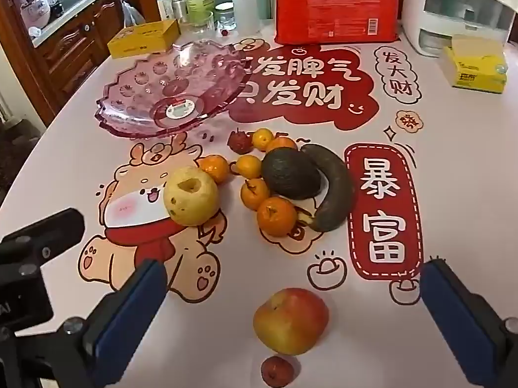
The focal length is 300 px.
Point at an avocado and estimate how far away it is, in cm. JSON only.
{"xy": [291, 174], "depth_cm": 34.5}
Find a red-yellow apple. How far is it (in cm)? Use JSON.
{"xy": [291, 321], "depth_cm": 23.5}
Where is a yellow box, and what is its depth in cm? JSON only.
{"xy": [151, 37], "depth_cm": 63.5}
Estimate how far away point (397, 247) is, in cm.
33.7
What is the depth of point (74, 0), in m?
1.144
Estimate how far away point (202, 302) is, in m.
0.298
